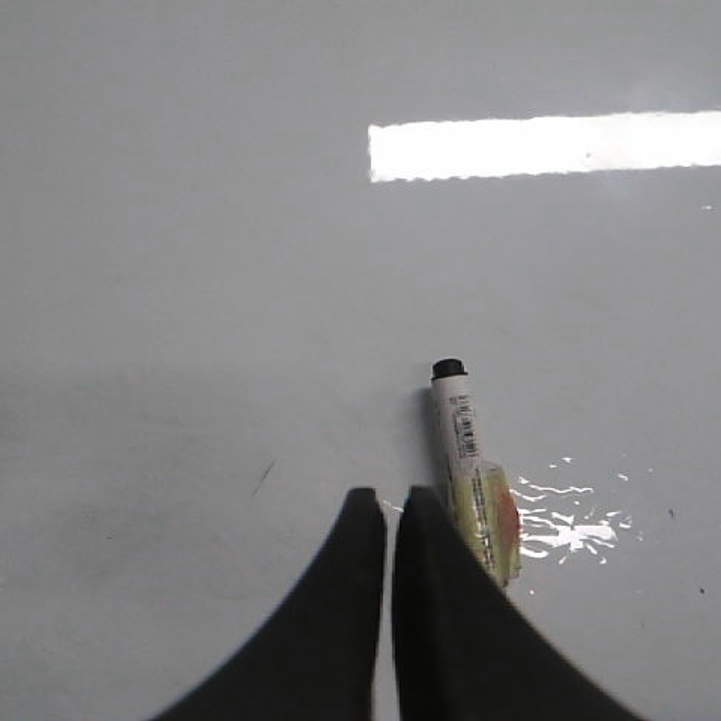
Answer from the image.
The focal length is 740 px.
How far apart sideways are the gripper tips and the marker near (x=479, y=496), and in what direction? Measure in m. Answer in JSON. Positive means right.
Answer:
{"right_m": 0.038}
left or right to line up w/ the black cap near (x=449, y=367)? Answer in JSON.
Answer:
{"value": "right"}
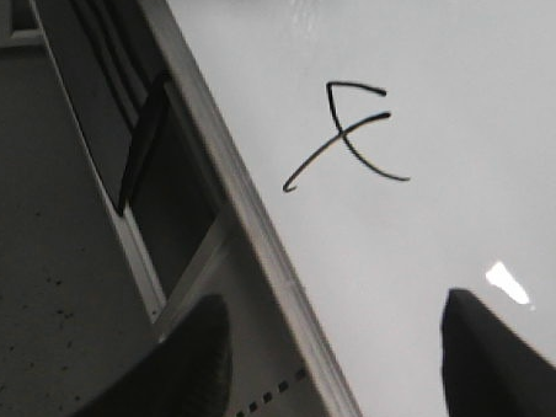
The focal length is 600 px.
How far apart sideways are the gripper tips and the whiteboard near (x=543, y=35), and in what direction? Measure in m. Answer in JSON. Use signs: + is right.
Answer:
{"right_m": 0.113}
